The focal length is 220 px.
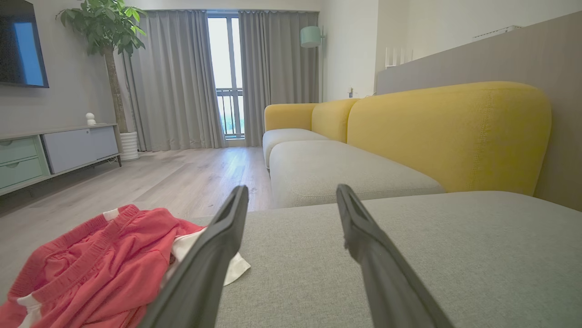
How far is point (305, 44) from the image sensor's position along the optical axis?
10.268 ft

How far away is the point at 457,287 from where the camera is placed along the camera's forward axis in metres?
0.258

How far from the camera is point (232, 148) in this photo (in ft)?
11.818

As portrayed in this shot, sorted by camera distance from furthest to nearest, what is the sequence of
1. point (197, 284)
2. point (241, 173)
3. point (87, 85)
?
point (87, 85)
point (241, 173)
point (197, 284)

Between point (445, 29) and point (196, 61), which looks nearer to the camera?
point (445, 29)

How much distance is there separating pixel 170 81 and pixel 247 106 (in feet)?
3.987

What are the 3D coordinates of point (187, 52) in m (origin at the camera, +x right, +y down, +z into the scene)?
(-1.580, -1.853, 3.334)

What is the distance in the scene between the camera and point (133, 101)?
10.981 feet

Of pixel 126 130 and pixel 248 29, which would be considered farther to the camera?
pixel 248 29

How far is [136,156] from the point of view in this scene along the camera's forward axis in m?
2.917

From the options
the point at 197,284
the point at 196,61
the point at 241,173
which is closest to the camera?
the point at 197,284

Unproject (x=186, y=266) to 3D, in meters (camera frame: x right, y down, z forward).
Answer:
(-0.031, 0.028, 0.066)

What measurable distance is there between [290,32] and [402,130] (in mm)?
3201

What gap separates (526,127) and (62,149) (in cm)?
286.0

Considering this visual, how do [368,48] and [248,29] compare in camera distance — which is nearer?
[368,48]

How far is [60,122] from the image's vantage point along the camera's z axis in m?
2.122

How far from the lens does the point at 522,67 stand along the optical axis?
0.794 meters

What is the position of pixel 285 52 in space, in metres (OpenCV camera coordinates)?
(-0.088, -1.939, 3.538)

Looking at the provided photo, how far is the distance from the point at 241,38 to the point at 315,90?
1.424 meters

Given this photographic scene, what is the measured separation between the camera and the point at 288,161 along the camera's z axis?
1.064m

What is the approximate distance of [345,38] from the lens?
2477 mm

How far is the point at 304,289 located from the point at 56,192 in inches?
95.26

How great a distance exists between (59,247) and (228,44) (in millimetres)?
3983
